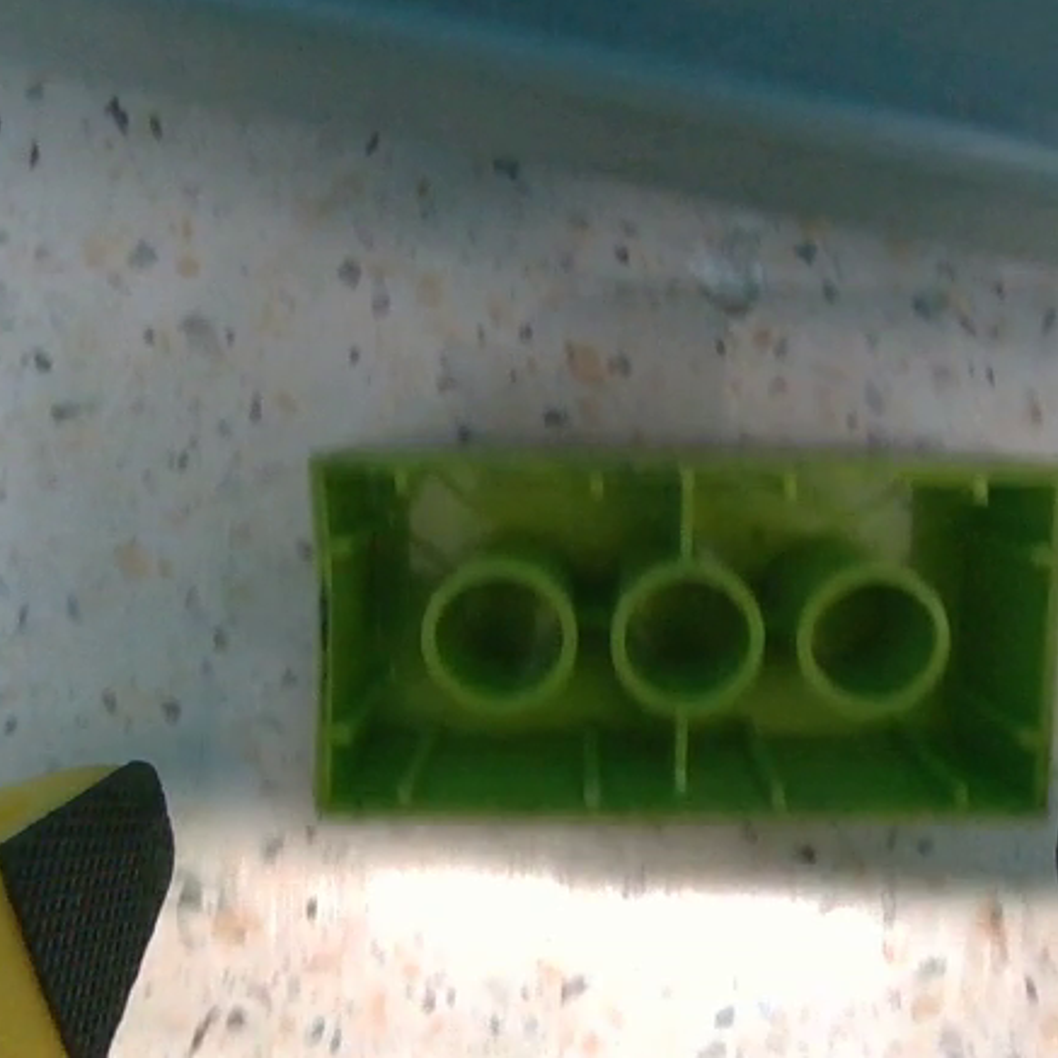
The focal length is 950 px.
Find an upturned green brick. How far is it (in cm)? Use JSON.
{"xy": [688, 635], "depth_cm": 9.5}
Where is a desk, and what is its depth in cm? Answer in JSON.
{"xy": [71, 381], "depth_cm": 9.9}
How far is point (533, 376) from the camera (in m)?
0.100
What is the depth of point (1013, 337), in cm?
10.1
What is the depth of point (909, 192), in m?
0.063
